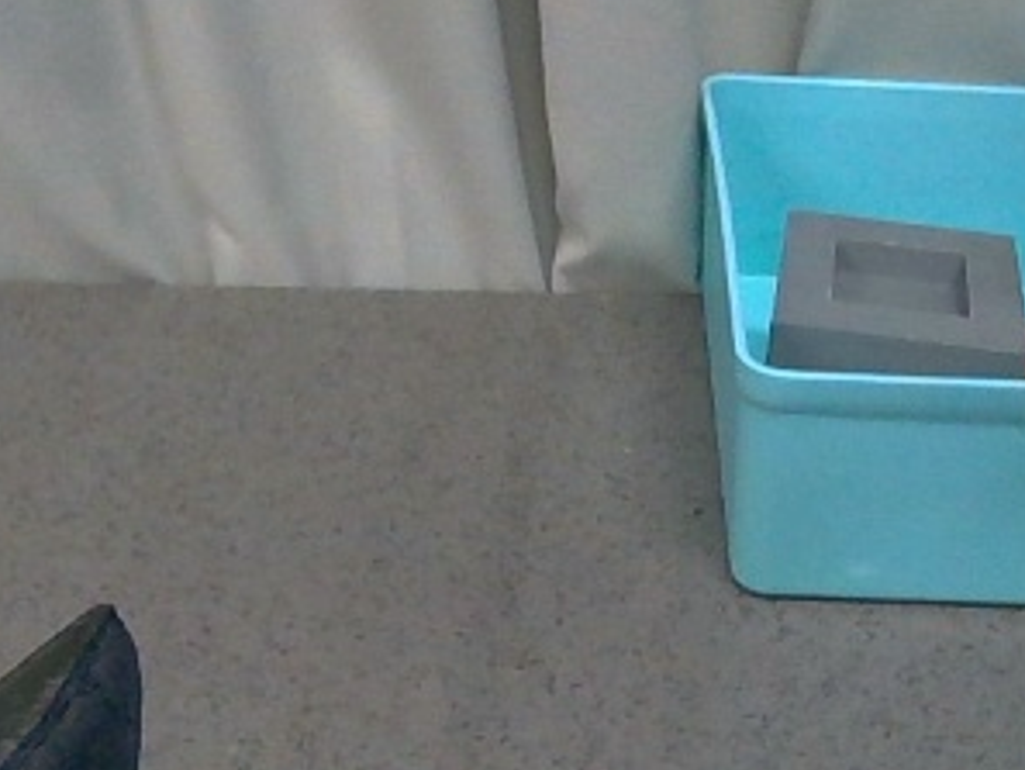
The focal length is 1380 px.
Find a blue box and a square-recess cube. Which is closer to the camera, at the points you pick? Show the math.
Blue box: at (926, 488), depth ≈ 45.3 cm
Square-recess cube: at (902, 298), depth ≈ 51.3 cm
Compare the depths: 45.3 < 51.3
Closer: blue box
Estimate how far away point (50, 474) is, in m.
0.539
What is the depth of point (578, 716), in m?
0.445
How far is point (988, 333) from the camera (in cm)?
48.3
